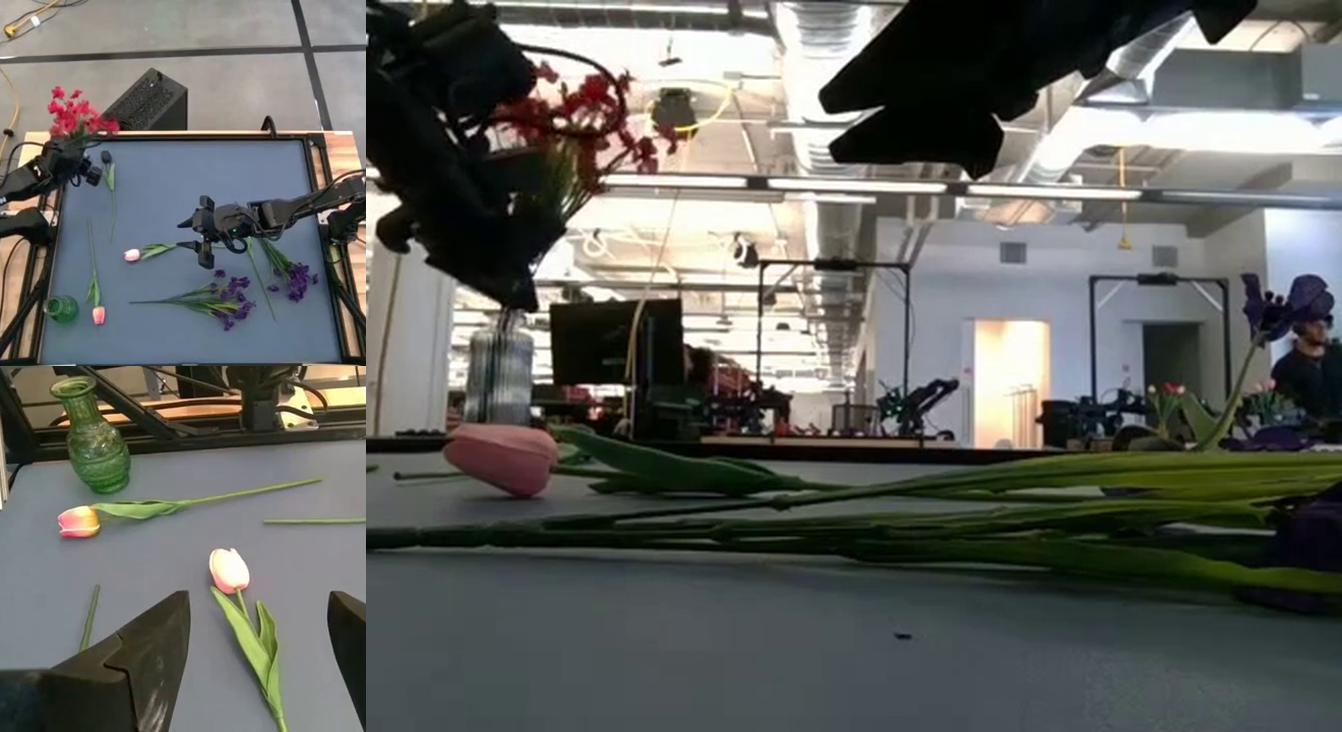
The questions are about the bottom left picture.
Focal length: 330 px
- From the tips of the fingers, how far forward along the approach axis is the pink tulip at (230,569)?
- 19.5 cm
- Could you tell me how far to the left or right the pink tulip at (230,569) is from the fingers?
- left: 1.1 cm
